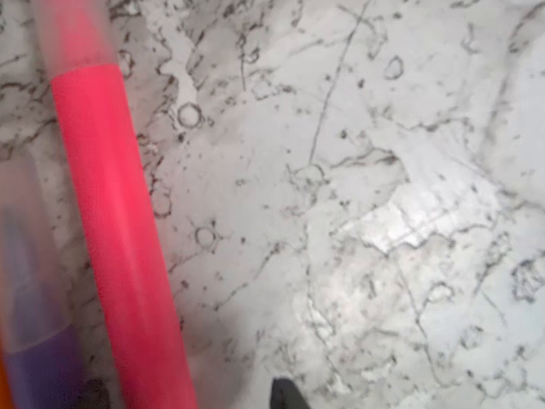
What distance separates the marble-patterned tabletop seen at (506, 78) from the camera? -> About 11.6 centimeters
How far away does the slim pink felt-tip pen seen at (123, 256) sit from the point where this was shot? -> About 9.2 centimeters
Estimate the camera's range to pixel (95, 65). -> About 8.6 centimeters
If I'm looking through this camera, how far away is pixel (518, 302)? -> About 12.6 centimeters
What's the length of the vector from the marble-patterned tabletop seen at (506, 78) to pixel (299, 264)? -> About 6.3 centimeters
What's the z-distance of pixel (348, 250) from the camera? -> About 11.5 centimeters
